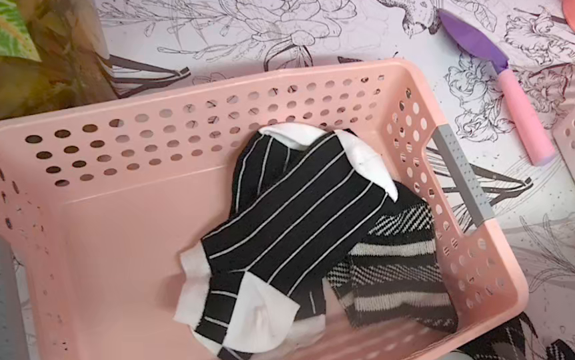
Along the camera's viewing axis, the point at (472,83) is four hundred seventy millimetres out.
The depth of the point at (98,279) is three hundred fifty-two millimetres.
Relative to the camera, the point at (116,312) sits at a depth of three hundred forty-two millimetres.
